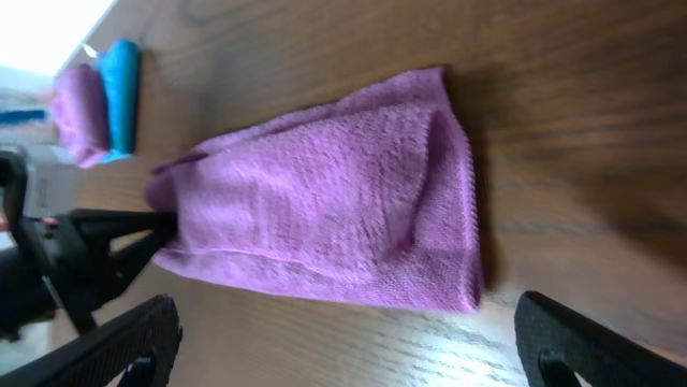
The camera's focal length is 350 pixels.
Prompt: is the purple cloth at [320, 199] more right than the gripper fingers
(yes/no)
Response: No.

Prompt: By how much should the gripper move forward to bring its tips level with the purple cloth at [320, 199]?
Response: The purple cloth at [320, 199]: 8.7 cm.

